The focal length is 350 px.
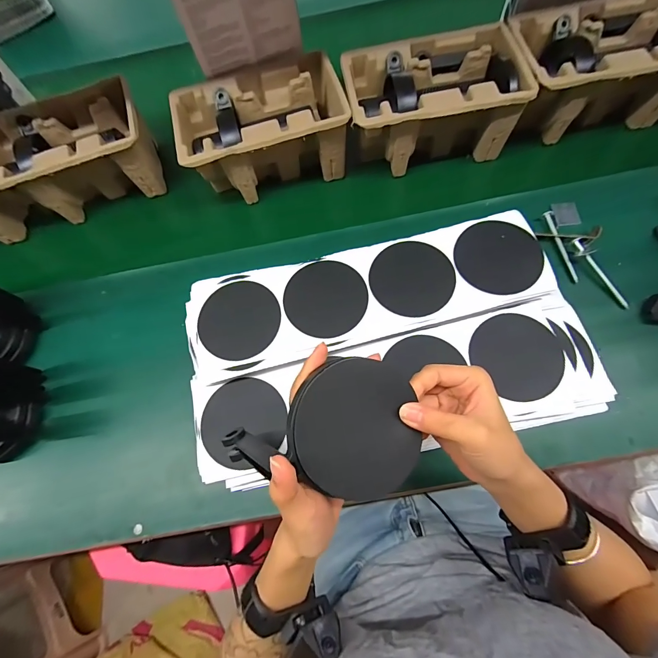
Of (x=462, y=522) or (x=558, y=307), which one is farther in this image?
(x=462, y=522)

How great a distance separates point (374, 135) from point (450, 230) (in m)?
0.17

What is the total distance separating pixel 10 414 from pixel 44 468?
0.08 metres

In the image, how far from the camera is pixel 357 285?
0.40 meters

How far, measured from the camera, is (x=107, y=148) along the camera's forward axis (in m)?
0.46

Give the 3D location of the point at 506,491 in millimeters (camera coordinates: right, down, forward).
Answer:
(141, 128, 275)

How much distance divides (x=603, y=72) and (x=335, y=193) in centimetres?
35.6

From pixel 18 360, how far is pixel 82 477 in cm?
18.0

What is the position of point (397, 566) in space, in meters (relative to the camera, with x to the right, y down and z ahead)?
(0.075, 0.263, 0.384)

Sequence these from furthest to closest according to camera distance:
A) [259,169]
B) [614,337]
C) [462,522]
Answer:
1. [259,169]
2. [462,522]
3. [614,337]

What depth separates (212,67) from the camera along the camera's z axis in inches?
18.88

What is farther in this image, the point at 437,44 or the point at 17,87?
the point at 17,87

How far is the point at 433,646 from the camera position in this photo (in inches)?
10.07

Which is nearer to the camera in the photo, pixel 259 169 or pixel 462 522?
pixel 462 522

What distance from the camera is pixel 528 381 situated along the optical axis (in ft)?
1.20

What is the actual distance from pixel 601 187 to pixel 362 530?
1.798 ft

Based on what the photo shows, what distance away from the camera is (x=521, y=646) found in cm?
22.7

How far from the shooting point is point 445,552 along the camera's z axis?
0.40 meters

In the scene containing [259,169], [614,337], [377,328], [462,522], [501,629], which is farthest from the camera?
[259,169]

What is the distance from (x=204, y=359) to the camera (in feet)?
1.26

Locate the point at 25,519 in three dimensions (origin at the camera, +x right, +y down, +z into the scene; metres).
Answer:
(-0.352, 0.221, 0.403)

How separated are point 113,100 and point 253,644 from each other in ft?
2.24

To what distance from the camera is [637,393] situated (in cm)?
38.7
